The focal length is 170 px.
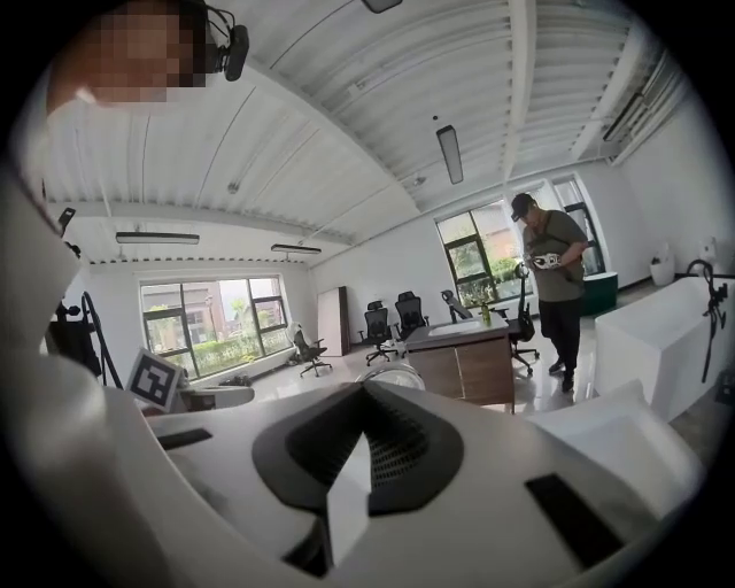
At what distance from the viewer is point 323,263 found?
14.593ft

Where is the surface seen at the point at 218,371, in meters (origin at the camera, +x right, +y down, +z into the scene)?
(-2.875, 1.531, 2.534)

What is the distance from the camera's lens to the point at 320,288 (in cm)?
451.1

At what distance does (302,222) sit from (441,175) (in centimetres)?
234.9

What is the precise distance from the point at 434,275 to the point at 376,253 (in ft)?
4.429

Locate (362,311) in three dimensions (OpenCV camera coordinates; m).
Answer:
(-0.147, 0.463, 3.977)

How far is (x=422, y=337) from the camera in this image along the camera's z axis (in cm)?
139.9

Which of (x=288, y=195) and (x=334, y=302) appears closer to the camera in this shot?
(x=288, y=195)

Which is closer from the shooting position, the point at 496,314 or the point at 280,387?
the point at 496,314

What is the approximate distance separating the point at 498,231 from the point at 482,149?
160.0 centimetres

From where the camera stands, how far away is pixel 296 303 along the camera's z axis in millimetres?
4107

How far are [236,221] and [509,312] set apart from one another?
4.659 meters

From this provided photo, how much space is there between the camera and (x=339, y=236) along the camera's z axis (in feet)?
11.623

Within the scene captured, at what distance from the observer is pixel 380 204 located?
9.103 ft

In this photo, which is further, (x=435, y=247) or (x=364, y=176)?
(x=435, y=247)

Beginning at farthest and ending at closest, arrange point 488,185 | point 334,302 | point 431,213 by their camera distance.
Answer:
point 334,302 > point 431,213 > point 488,185

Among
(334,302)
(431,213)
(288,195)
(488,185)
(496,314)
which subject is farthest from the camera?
(334,302)

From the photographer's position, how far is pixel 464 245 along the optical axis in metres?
3.085

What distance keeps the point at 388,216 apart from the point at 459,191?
1.435 metres

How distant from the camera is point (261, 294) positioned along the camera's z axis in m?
3.620

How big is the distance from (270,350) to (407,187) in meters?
4.288

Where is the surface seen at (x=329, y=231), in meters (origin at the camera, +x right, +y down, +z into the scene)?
(-0.782, -1.193, 3.263)

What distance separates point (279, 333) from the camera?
12.505 ft
